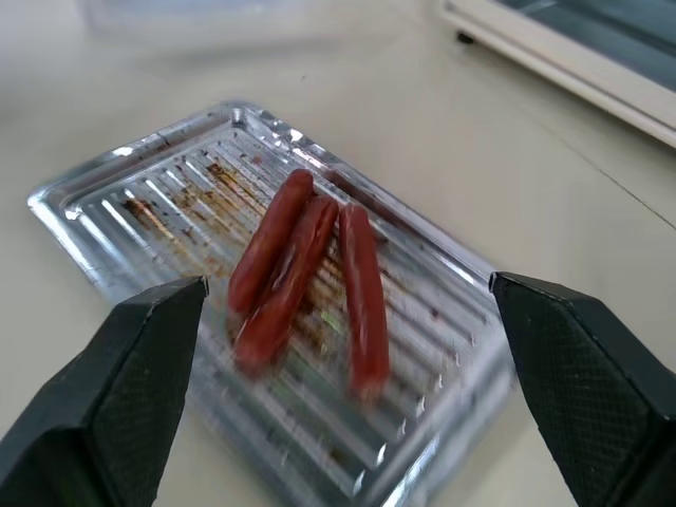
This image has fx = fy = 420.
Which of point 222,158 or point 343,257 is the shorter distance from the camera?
point 343,257
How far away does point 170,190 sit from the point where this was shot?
23.2 cm
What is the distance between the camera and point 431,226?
22.3 cm
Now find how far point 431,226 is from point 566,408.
15.9 cm
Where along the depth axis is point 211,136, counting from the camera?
26.1 cm
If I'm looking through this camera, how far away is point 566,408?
7.0 cm
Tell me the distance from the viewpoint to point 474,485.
15.2 cm
